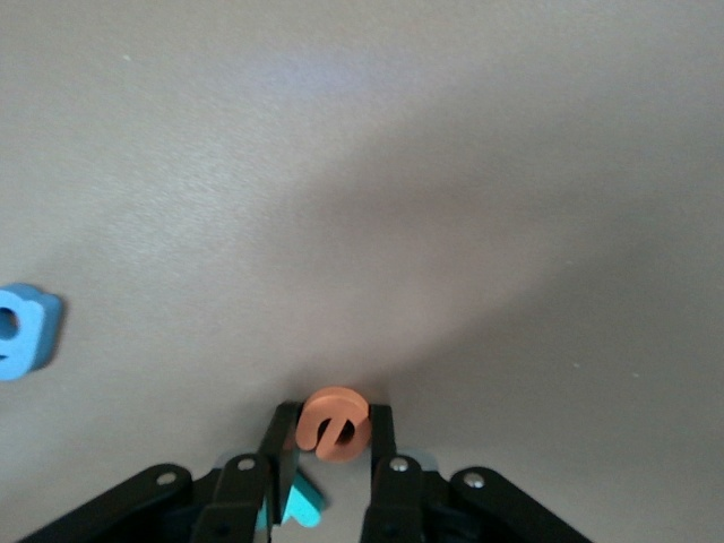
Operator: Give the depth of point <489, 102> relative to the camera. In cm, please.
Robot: 13.6cm
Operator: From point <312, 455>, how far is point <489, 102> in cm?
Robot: 13.6cm
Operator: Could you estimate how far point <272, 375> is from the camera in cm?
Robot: 15.5cm
